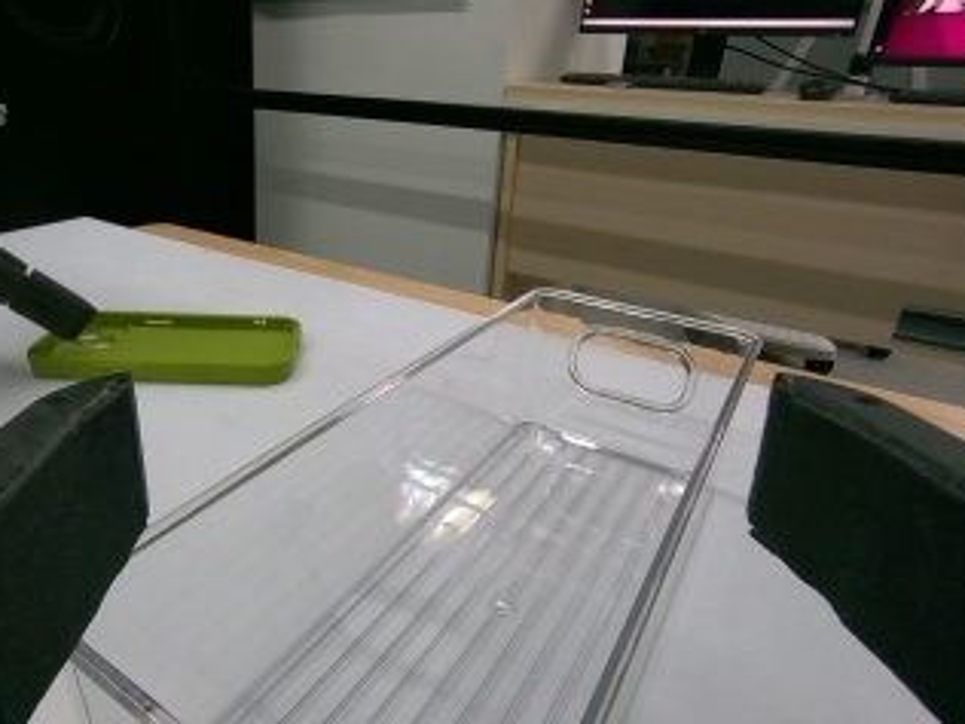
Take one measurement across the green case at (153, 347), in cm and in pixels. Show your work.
Real size: about 15.1 cm
Edge pixels: (35, 344), (294, 351)
Size in pixels = sqrt((294 - 35)^2 + (351 - 344)^2) = 259 px
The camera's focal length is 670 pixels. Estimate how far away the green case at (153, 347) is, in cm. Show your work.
Distance from the camera = focal length * real size / size in pixels = 670 * 15.1 / 259 = 39.1 cm
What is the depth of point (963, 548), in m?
0.062
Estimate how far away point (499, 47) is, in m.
1.379
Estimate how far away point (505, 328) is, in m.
0.293
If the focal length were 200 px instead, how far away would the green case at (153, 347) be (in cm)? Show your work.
Distance from the camera = focal length * real size / size in pixels = 200 * 15.1 / 259 = 11.7 cm
